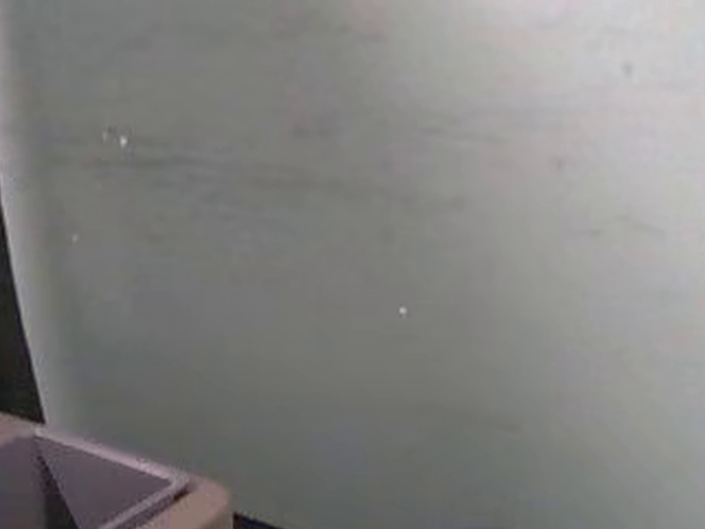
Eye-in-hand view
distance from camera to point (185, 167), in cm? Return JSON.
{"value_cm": 85.2}
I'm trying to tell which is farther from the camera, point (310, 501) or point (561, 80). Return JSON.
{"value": "point (310, 501)"}
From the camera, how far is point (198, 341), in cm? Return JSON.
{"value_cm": 91.3}
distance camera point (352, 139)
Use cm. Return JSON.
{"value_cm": 75.2}
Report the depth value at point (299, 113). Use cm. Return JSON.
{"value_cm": 77.0}
